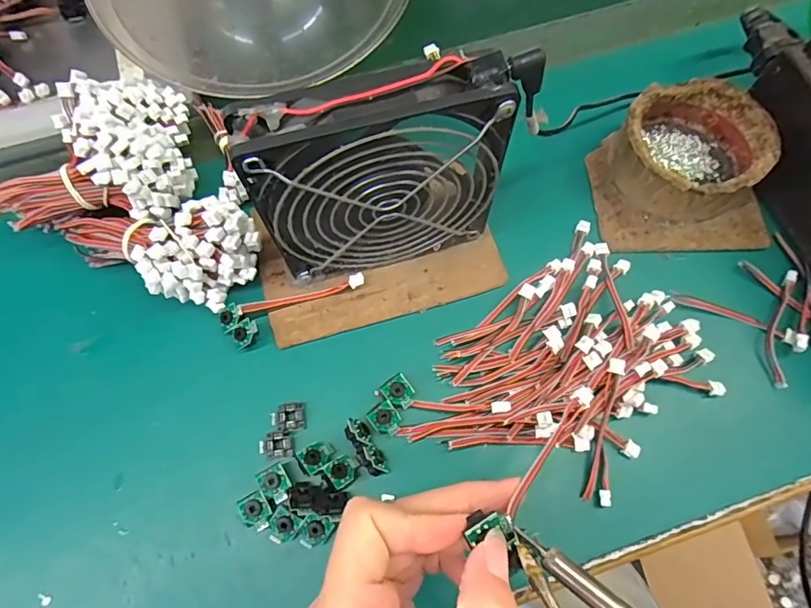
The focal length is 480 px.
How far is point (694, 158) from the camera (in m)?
0.28
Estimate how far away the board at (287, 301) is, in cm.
28.5
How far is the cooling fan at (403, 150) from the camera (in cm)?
24.5
